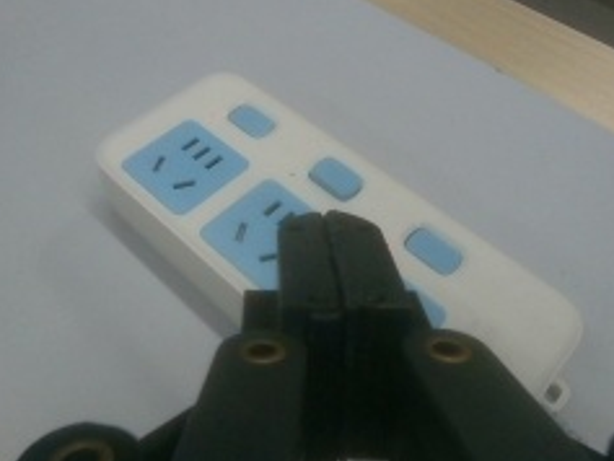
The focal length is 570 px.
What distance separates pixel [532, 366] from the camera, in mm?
166 millimeters
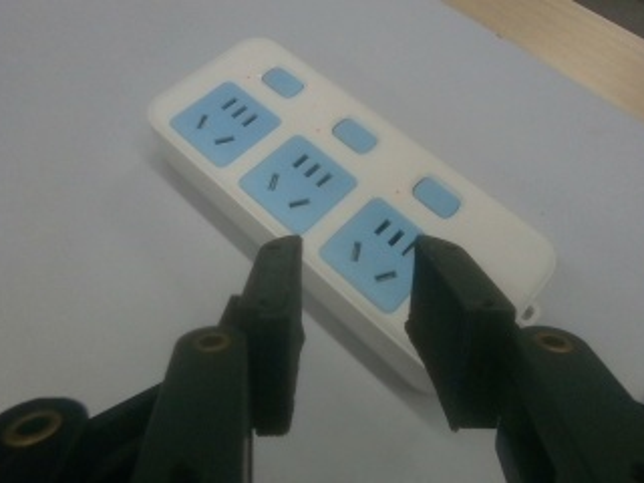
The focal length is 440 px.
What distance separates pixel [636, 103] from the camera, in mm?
267 millimeters
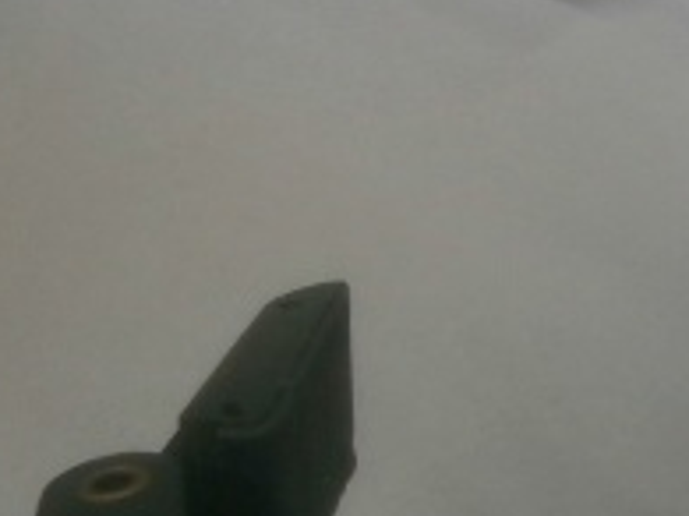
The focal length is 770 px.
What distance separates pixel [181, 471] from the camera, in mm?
72 millimeters
